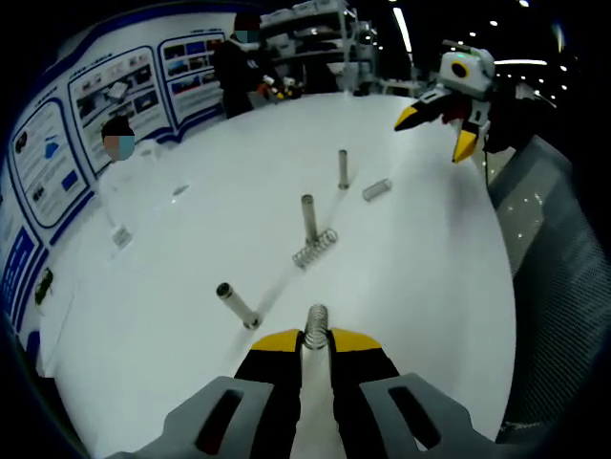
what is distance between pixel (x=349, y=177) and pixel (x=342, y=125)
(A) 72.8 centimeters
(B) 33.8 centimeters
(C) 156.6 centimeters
B
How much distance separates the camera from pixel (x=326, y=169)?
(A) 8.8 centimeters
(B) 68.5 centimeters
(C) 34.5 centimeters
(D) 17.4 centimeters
C
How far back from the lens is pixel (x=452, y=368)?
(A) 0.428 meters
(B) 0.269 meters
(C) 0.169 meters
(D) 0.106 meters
D
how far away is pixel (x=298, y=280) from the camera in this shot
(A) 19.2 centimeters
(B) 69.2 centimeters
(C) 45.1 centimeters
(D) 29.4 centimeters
A
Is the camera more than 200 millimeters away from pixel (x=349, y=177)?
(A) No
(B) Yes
B
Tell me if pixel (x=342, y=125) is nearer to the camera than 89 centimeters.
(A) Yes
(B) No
A
